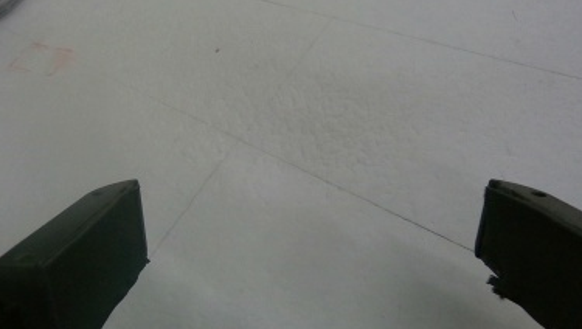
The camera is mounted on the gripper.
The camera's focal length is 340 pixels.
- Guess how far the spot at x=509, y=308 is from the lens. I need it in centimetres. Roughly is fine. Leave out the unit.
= 12
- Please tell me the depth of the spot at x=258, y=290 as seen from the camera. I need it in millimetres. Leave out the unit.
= 135
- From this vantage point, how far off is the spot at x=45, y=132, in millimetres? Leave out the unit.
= 195
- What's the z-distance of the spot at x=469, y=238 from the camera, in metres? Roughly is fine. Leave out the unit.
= 0.13
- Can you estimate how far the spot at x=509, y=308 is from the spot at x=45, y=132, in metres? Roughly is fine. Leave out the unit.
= 0.25
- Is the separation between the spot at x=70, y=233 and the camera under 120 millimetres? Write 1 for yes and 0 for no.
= 1
